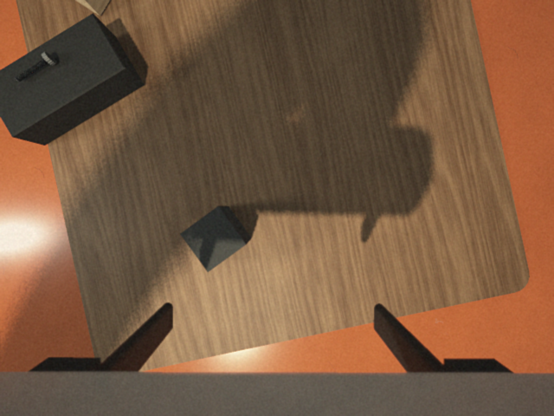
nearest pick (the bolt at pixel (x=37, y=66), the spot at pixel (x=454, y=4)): the bolt at pixel (x=37, y=66)
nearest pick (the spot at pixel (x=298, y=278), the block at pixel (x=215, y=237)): the block at pixel (x=215, y=237)
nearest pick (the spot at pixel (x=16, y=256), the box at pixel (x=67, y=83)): the box at pixel (x=67, y=83)
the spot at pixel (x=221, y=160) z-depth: 17.5 cm
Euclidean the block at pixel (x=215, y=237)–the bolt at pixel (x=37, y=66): 15.8 cm
